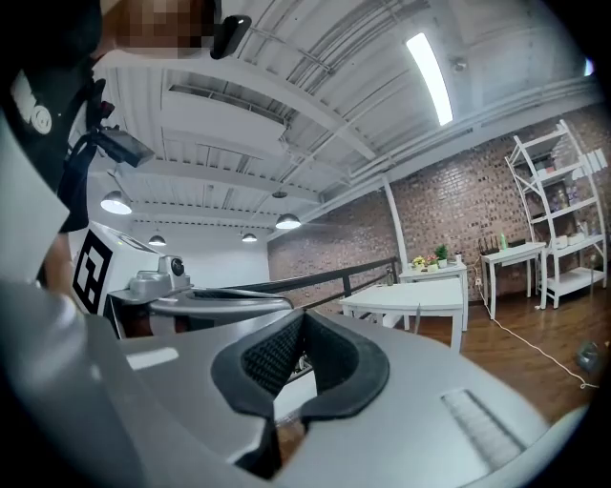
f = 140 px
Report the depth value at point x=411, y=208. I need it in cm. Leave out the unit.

216

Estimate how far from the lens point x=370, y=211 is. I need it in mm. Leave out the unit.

2850

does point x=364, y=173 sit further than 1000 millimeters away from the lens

yep

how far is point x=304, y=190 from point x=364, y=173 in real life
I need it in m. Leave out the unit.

1.49

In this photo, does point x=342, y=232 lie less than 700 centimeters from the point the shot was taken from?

yep

